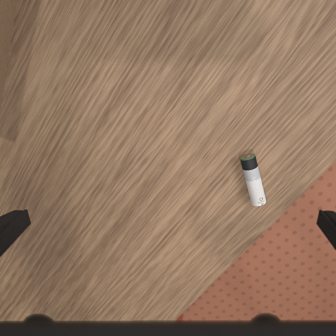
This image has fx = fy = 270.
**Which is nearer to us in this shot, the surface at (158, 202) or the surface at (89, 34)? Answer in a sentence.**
The surface at (89, 34) is closest.

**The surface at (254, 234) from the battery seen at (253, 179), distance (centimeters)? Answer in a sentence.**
The distance is about 7.2cm.

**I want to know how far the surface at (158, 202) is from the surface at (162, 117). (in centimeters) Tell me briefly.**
Around 8.7cm.

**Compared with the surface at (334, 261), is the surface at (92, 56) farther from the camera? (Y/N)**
N

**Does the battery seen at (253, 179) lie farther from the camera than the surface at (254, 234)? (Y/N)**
N

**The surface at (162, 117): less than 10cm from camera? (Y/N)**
N

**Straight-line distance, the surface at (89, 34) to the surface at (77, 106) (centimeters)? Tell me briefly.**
Looks like 6.0cm.

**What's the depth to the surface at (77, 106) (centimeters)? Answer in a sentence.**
The surface at (77, 106) sits about 24.8cm away.

